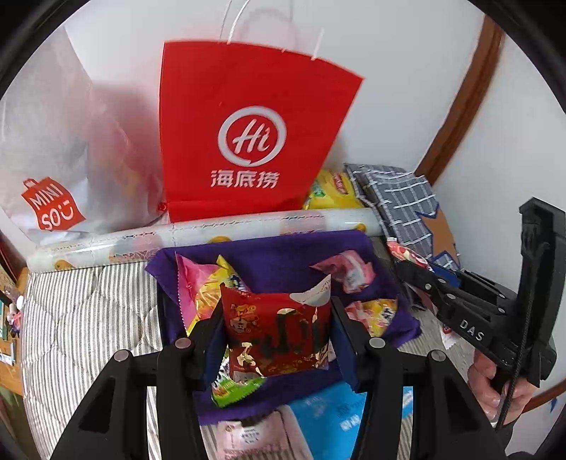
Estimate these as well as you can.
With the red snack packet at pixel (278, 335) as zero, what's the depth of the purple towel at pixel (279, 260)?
0.229 m
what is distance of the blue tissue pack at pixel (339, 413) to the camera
0.155 m
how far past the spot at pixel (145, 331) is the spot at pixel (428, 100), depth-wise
0.146 m
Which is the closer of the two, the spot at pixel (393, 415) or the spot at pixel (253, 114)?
the spot at pixel (393, 415)
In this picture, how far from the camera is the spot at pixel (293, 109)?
0.220 m
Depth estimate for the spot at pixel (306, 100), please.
0.212 m
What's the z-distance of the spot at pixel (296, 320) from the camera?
0.093 m
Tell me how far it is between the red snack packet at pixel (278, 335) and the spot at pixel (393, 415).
0.061 m
